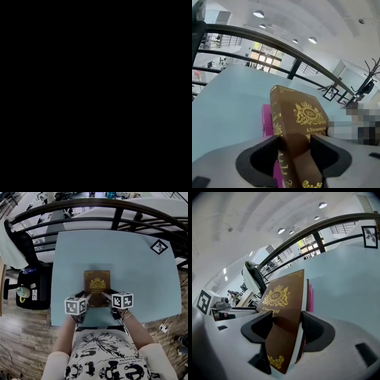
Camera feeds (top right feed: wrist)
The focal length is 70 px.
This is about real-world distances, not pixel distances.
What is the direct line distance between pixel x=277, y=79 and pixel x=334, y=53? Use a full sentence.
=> As the crow flies, pixel x=277, y=79 to pixel x=334, y=53 is 456.7 centimeters.
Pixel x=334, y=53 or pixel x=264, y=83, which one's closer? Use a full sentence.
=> For pixel x=264, y=83 versus pixel x=334, y=53, closer to the camera is pixel x=264, y=83.
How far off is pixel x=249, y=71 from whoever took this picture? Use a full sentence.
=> The camera sees pixel x=249, y=71 at a depth of 47.0 centimeters.
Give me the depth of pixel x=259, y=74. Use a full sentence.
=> In this image, the depth of pixel x=259, y=74 is roughly 48.9 centimeters.
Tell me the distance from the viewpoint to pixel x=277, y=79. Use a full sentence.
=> Along the camera's viewing axis, pixel x=277, y=79 is 55.0 centimeters out.
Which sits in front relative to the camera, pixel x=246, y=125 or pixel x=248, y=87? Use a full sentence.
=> Of pixel x=246, y=125 and pixel x=248, y=87, nearest the camera position is pixel x=246, y=125.
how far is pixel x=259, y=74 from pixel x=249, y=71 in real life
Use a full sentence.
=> The distance from pixel x=249, y=71 to pixel x=259, y=74 is 7.4 centimeters.
